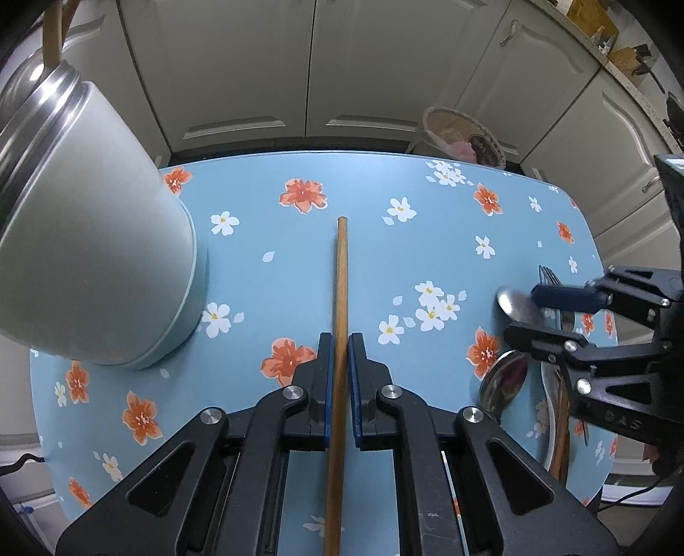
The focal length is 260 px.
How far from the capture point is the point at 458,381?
136 mm

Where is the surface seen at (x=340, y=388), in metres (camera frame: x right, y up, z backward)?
(0.001, -0.052, -0.119)

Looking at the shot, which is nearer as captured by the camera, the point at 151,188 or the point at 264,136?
the point at 151,188

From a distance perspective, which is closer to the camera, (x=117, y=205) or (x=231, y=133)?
(x=117, y=205)

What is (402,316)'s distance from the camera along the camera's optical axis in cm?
14.5

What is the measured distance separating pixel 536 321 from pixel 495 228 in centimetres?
7.8

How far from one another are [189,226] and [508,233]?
22.1 cm

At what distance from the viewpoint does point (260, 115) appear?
0.643 meters

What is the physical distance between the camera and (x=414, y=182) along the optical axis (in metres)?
0.179

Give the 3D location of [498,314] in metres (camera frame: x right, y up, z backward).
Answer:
(0.109, -0.023, -0.154)

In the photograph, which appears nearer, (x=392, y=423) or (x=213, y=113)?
(x=392, y=423)

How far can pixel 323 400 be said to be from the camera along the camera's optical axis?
7.8cm

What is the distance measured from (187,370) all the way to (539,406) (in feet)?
0.774

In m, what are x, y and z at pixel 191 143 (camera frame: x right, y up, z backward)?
(-0.473, 0.439, -0.673)

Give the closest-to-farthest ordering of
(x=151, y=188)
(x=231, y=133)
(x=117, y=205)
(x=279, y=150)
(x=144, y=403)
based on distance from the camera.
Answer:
1. (x=117, y=205)
2. (x=151, y=188)
3. (x=144, y=403)
4. (x=231, y=133)
5. (x=279, y=150)

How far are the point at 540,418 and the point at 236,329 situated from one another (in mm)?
220

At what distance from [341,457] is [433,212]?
162mm

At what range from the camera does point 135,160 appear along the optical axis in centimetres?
6.4

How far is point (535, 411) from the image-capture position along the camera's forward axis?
134 mm

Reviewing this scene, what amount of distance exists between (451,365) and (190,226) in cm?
16.2

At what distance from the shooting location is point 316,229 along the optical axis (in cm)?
15.5

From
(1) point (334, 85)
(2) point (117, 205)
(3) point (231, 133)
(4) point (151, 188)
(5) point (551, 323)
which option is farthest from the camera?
(3) point (231, 133)

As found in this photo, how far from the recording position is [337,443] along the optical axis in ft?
0.362
